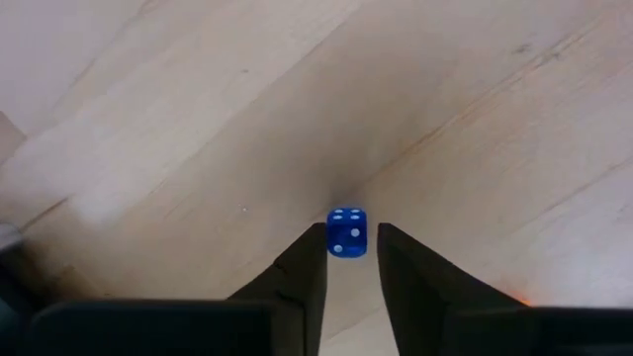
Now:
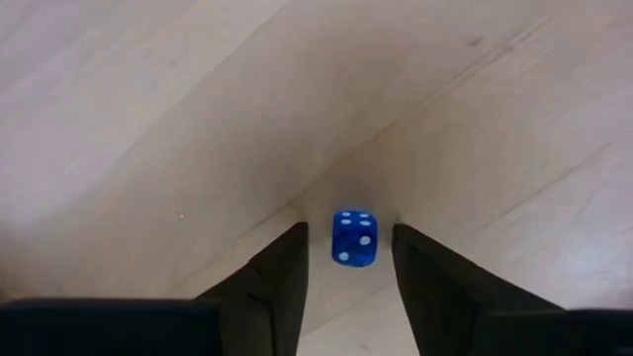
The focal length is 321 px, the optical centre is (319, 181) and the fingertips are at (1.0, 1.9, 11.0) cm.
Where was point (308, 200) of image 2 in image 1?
[359, 198]
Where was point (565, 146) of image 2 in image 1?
[607, 146]
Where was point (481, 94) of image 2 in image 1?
[526, 97]
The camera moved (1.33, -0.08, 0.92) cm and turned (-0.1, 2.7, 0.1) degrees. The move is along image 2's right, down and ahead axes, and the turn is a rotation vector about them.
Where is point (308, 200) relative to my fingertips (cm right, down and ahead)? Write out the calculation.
Same point in image 1: (359, 198)
Lens distortion: small
With the camera's turn undone = (359, 198) rotated by (0.1, -2.7, -0.1) degrees = (344, 197)
Disparity in x = 344 - 308 = 36 px
Pixels from centre = 344 - 319 = 25 px
Depth = (focal length * move right - pixels from centre * move ahead) / disparity = (321 * 1.33 - 25 * 0.92) / 36 = (426.93 - 23) / 36 = 403.93 / 36 = 11.2 cm
Right of the camera = (x - centre x) * depth / focal length = (308 - 319) * 11.2 / 321 = -0.4 cm
Down from the camera = (y - centre y) * depth / focal length = (200 - 181) * 11.2 / 321 = 0.7 cm
Offset = (right, down, depth) - fingertips = (-0.4, 0.7, 11.2) - (1.0, 1.9, 11.0) = (-1.4, -1.2, 0.2) cm
Between the fingers? maybe
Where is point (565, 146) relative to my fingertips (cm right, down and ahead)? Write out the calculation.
Same point in image 1: (607, 146)
Lens distortion: small
With the camera's turn undone = (607, 146) rotated by (0.1, -2.7, -0.1) degrees = (581, 146)
Disparity in x = 581 - 565 = 16 px
Pixels from centre = 581 - 319 = 262 px
Depth = (focal length * move right - pixels from centre * move ahead) / disparity = (321 * 1.33 - 262 * 0.92) / 16 = (426.93 - 241.04) / 16 = 185.89 / 16 = 11.6 cm
Right of the camera = (x - centre x) * depth / focal length = (565 - 319) * 11.6 / 321 = 8.9 cm
Down from the camera = (y - centre y) * depth / focal length = (146 - 181) * 11.6 / 321 = -1.3 cm
Offset = (right, down, depth) - fingertips = (8.9, -1.3, 11.6) - (1.0, 1.9, 11.0) = (7.9, -3.2, 0.6) cm
Between the fingers? no
